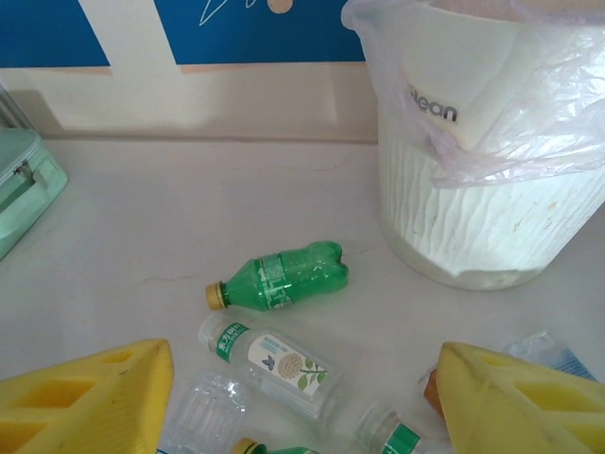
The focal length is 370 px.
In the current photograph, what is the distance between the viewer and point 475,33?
0.215 m

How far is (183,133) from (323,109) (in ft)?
0.917

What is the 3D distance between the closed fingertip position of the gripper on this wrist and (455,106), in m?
0.224

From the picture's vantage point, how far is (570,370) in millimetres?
311

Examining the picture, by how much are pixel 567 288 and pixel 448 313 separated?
0.458 ft

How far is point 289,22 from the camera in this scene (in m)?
0.524

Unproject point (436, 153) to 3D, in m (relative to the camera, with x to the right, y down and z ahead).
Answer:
(0.105, -0.057, 0.286)

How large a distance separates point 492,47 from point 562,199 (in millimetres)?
134

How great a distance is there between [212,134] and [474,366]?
0.689 m

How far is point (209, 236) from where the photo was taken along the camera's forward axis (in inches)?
20.64

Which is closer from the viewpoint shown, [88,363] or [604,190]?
[88,363]

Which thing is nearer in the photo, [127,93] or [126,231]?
[126,231]

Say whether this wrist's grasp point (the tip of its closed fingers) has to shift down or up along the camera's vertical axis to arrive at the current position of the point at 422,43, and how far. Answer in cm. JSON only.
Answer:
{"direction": "up", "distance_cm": 15.6}

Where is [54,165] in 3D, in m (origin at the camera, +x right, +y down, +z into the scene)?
(-0.407, -0.101, 0.607)

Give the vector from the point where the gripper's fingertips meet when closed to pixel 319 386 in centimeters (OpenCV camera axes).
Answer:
(1.4, 10.2, 22.2)

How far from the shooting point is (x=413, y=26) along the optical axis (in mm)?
245

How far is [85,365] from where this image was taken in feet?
0.251

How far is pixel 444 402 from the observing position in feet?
0.296

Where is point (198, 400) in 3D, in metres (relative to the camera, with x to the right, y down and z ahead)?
(-0.098, 0.167, 0.356)

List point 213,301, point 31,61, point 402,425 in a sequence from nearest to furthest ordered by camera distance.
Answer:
point 402,425 < point 213,301 < point 31,61

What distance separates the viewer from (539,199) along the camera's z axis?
0.276 meters

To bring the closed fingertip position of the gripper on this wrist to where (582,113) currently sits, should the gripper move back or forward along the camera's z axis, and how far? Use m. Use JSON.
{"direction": "forward", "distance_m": 0.115}

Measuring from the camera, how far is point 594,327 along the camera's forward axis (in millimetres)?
385

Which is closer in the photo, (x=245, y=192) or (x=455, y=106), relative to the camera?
(x=455, y=106)

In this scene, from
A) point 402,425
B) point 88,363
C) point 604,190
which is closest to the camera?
point 88,363

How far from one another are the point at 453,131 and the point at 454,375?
22.0 centimetres

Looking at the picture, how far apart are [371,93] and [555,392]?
0.569 meters
